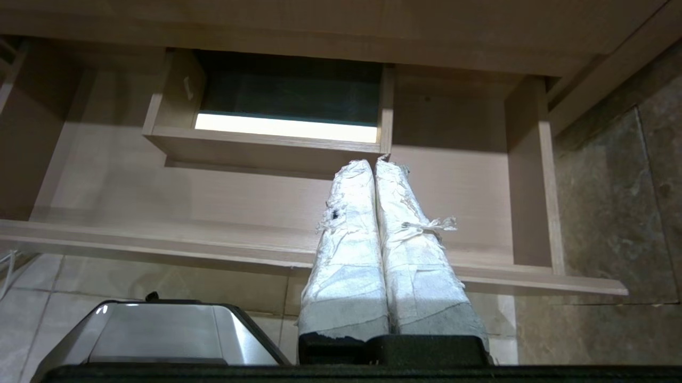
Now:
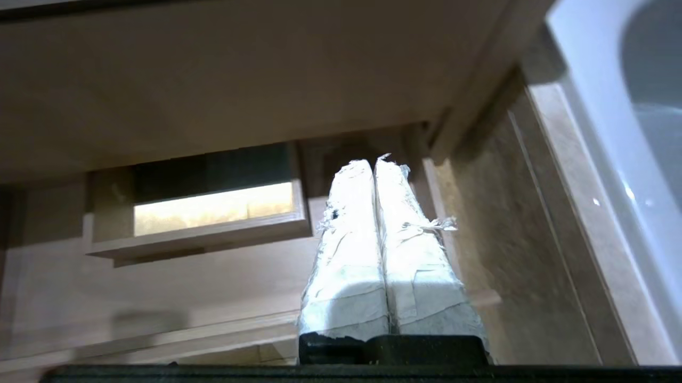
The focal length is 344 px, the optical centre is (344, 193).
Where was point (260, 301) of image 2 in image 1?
[312, 239]
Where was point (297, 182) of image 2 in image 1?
[391, 111]
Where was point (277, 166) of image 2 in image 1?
[359, 104]
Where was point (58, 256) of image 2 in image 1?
[112, 140]
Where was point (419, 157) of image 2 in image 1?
[532, 120]
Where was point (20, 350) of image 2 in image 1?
[53, 226]
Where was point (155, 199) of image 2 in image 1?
[222, 110]
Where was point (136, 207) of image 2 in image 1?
[200, 114]
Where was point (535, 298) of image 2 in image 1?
[657, 308]
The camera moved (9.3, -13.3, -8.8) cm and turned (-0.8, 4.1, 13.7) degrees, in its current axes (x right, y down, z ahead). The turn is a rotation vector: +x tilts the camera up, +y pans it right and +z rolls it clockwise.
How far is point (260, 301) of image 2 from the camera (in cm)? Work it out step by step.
Same point in image 1: (312, 239)
Lens distortion: small
Without the rotation = (312, 239) rotated by (0.8, -4.1, -13.7) degrees = (299, 244)
Disparity in y = 244 − 301 = -57 px
Pixels from centre = 244 − 193 = 51 px
Depth = (focal length × move down − pixels from centre × move ahead) ÷ disparity = (344 × (-13.3) − 51 × (-8.8)) ÷ (-57) = (-4575.2 − (-448.8)) ÷ (-57) = -4126.4 ÷ (-57) = 72.4 cm
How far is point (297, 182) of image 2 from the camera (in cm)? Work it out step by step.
Same point in image 1: (391, 111)
Lens distortion: small
Without the rotation = (391, 111) rotated by (0.8, -4.1, -13.7) degrees = (345, 101)
Disparity in y = 101 − 182 = -81 px
Pixels from centre = 101 − 193 = -92 px
Depth = (focal length × move down − pixels from centre × move ahead) ÷ disparity = (344 × (-13.3) − (-92) × (-8.8)) ÷ (-81) = (-4575.2 − 809.6) ÷ (-81) = -5384.8 ÷ (-81) = 66.5 cm
